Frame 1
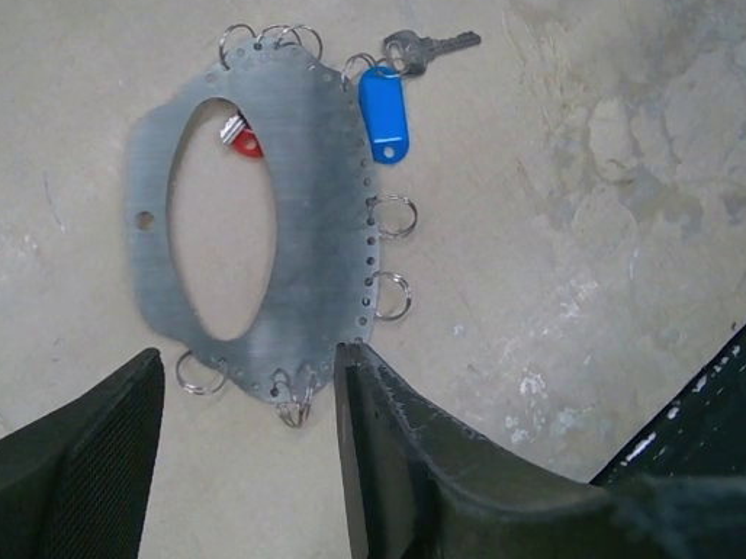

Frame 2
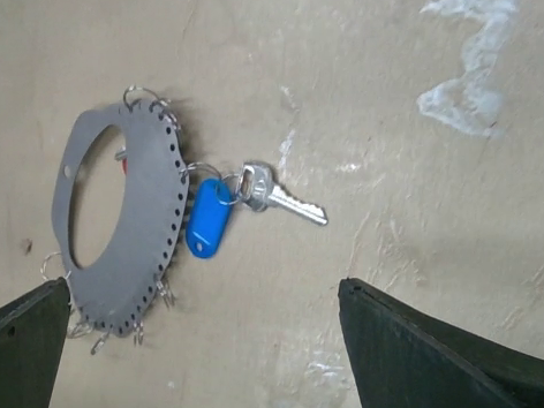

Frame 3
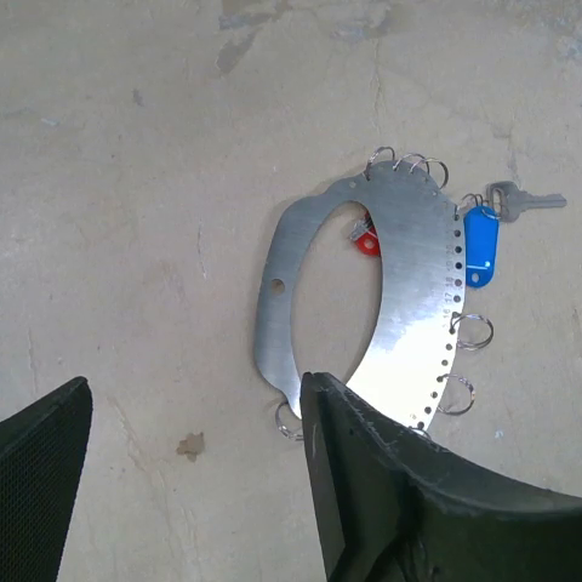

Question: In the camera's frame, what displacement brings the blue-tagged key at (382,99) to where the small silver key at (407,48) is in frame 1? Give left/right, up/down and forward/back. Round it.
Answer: right by 1 cm; up by 3 cm; forward by 1 cm

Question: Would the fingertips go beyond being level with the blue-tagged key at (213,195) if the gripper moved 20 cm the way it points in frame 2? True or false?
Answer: true

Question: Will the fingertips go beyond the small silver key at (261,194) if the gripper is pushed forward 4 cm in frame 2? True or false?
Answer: false

